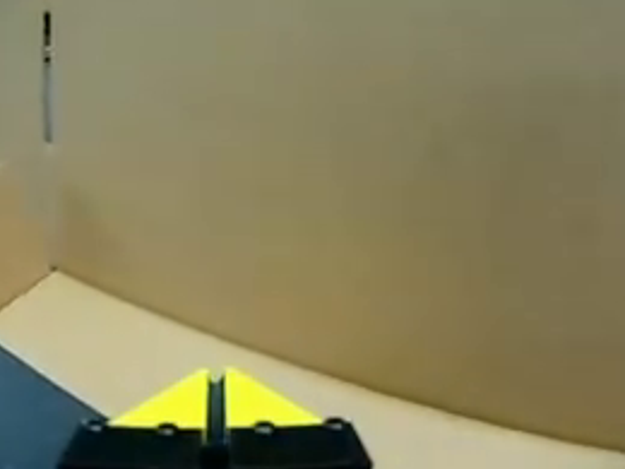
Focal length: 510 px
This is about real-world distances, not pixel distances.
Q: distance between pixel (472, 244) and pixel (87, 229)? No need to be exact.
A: approximately 11cm
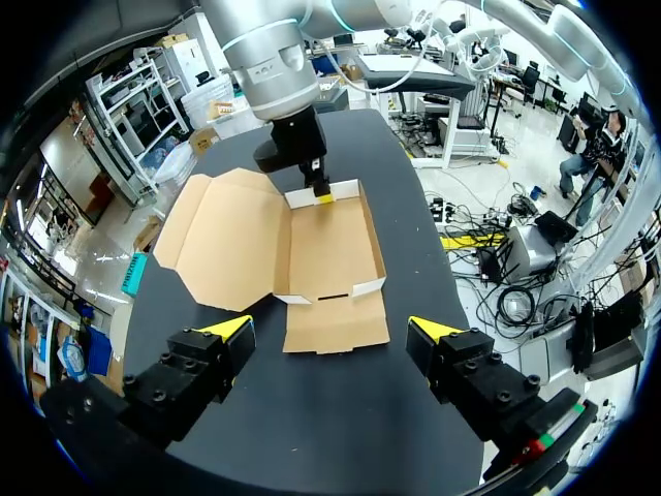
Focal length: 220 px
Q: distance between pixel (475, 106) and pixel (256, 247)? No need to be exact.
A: approximately 205cm
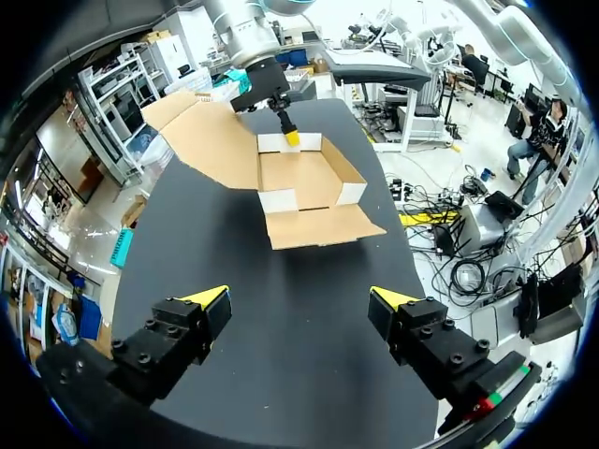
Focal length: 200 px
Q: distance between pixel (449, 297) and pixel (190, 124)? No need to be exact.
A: approximately 116cm
